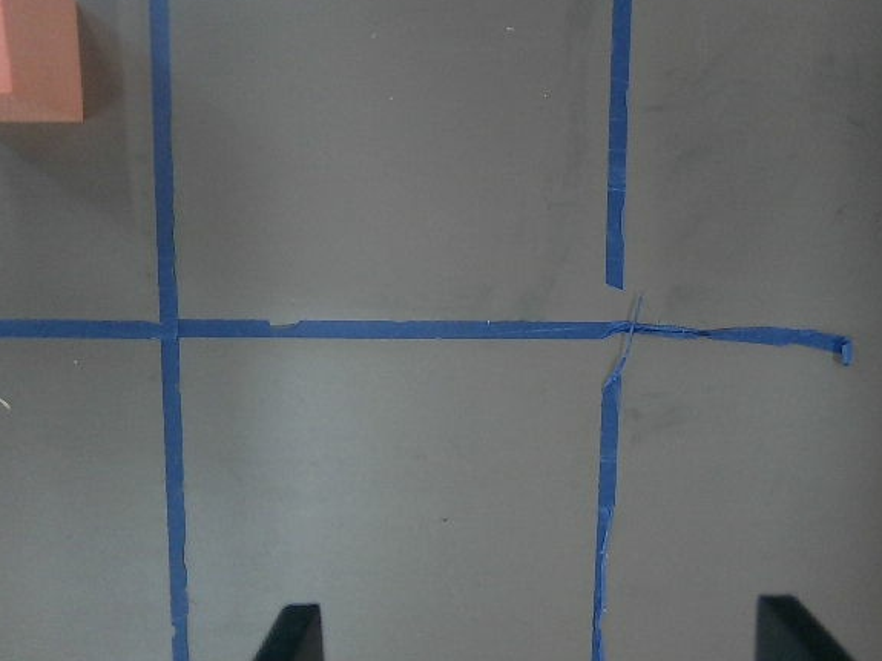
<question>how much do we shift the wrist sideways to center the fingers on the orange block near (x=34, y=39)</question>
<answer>left by 8.9 in</answer>
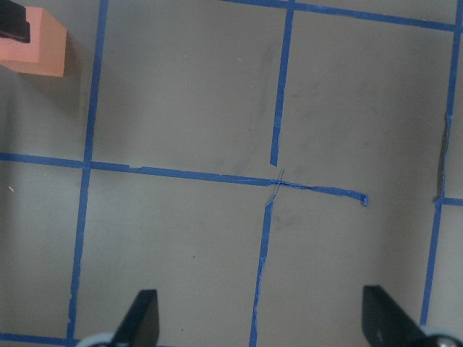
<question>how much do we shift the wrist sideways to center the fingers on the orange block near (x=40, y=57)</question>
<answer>left by 9.1 in</answer>
